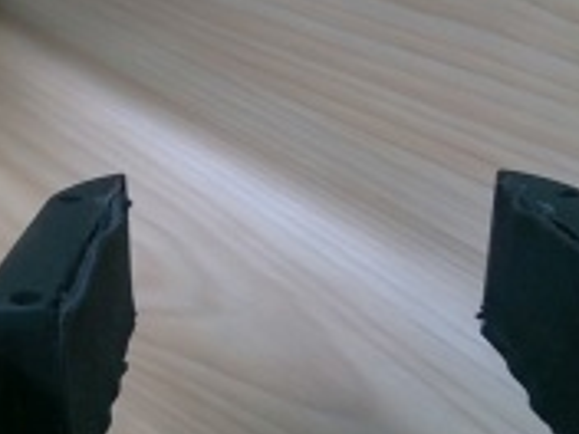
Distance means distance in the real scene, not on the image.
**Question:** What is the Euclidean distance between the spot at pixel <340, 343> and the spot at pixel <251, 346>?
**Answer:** 0.018 meters.

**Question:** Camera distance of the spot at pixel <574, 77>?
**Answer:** 0.182 meters.

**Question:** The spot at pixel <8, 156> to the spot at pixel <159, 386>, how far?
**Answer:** 0.073 meters.

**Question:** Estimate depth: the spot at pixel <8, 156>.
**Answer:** 0.175 meters.

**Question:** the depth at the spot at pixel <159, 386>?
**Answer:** 0.144 meters.

